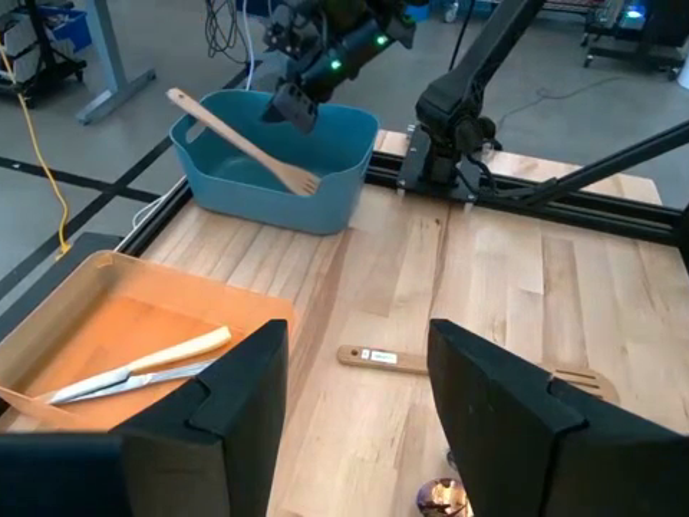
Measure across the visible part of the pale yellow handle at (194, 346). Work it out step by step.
Physical size ≈ 11.0 cm
Endpoints: (131, 371), (231, 333)
Apparent size = √((231 − 131)² + (371 − 333)²) = 107 px
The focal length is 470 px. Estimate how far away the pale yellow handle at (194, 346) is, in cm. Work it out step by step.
Distance = focal length × physical size / apparent size = 470 × 11.0 / 107 = 48.3 cm
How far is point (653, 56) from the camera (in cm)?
343.3
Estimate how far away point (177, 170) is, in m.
2.28
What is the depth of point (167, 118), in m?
2.65
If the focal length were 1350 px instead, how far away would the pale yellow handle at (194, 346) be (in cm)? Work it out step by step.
Distance = focal length × physical size / apparent size = 1350 × 11.0 / 107 = 138.8 cm
